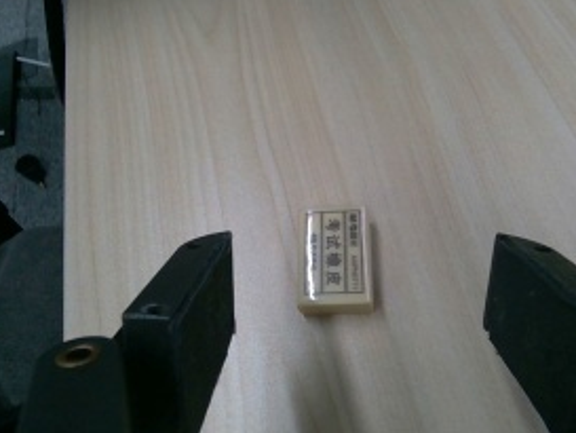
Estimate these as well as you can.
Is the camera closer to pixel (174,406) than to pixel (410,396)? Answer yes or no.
yes
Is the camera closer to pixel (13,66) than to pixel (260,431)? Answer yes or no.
no
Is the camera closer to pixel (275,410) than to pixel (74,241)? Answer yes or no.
yes
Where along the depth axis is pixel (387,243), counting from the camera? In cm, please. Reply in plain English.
Looks like 15.1 centimetres.
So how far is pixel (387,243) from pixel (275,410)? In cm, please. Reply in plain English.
My estimate is 6.3 centimetres.
